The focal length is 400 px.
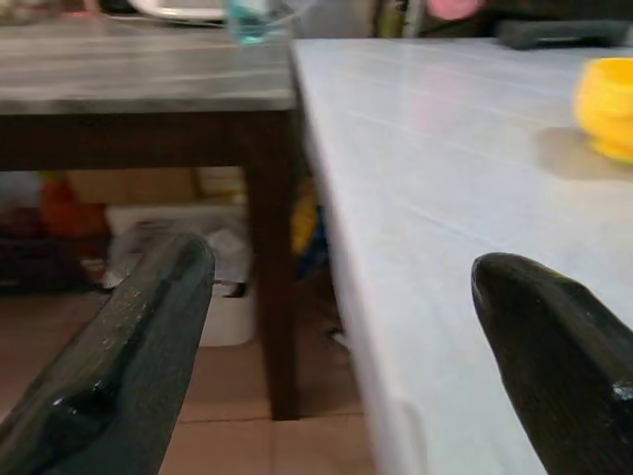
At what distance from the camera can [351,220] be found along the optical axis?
214mm

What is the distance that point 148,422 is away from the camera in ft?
0.217

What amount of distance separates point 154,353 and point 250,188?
0.408 m

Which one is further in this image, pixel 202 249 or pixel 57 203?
pixel 57 203

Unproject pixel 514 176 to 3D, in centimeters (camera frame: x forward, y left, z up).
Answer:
(25.5, -12.6, 3.8)

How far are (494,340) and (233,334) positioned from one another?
0.930 meters

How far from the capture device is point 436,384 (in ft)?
0.437

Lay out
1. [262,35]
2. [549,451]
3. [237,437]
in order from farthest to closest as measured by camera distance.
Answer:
[237,437], [262,35], [549,451]

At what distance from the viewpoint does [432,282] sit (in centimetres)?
17.5

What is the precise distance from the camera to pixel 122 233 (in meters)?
1.013

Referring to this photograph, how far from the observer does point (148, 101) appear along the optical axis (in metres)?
0.377

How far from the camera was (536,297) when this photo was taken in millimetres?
76

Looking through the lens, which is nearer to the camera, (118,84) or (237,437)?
(118,84)

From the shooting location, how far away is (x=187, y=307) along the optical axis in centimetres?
8.1

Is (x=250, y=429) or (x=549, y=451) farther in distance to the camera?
(x=250, y=429)

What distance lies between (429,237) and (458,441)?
104mm

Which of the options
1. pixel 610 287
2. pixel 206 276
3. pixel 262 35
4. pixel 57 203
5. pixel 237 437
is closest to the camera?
pixel 206 276

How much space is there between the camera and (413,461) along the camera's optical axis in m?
0.114

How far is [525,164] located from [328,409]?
74.0cm

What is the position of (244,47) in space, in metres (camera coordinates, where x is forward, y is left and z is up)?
(0.535, 0.098, 0.253)

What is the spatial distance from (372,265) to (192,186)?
0.888m

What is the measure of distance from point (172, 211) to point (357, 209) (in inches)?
33.67

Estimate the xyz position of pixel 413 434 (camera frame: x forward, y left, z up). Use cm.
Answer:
(11.9, -2.9, -5.9)
